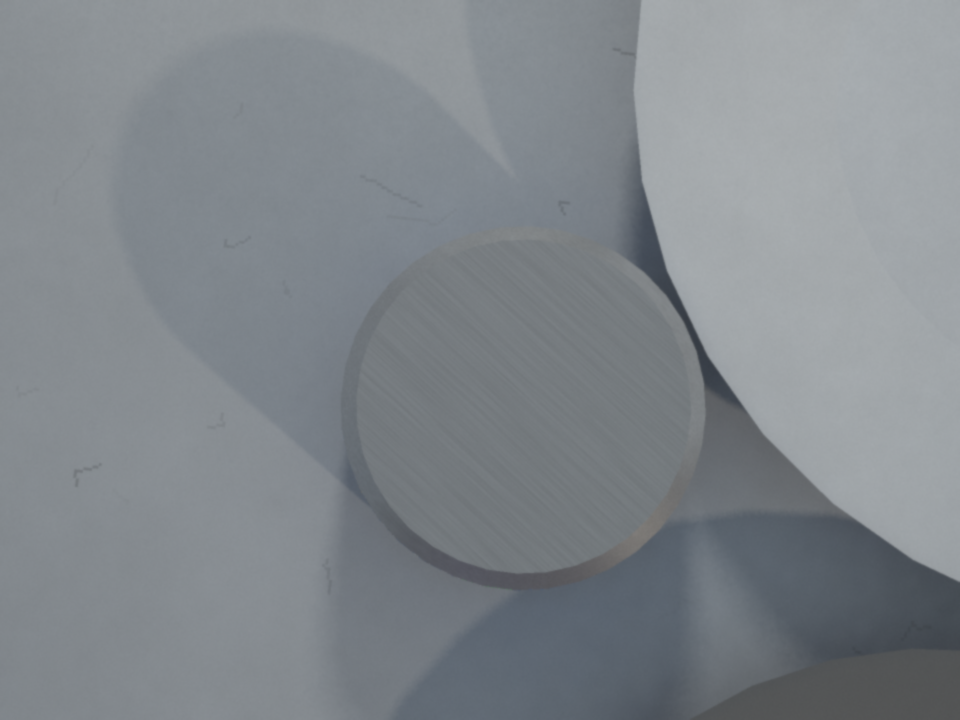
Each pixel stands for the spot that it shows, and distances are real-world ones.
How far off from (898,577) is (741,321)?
78 millimetres

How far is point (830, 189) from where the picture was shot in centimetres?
34.0

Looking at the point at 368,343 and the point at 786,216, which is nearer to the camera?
the point at 368,343

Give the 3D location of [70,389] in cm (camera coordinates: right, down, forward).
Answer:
(-10.5, 0.8, 33.9)

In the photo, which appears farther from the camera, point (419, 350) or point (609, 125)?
point (609, 125)

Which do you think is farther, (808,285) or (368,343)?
(808,285)

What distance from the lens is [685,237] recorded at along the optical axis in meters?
0.320

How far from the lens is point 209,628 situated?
33.2 cm

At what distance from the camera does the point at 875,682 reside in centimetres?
31.2

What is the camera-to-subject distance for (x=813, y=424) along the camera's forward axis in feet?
1.041

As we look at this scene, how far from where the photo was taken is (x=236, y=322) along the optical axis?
1.118 ft

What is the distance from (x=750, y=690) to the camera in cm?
31.0

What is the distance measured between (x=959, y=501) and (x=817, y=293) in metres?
0.061

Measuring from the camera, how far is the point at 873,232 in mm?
340

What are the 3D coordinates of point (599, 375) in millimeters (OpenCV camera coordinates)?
(28, 4, 305)

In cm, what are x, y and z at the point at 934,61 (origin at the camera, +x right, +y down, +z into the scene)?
(11.9, -7.8, 34.5)

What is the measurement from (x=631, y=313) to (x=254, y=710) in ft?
0.447

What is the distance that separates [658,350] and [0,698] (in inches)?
7.27

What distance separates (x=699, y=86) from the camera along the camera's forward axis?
0.329 metres

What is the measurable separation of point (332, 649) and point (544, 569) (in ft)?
0.216

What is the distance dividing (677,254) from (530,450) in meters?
0.061
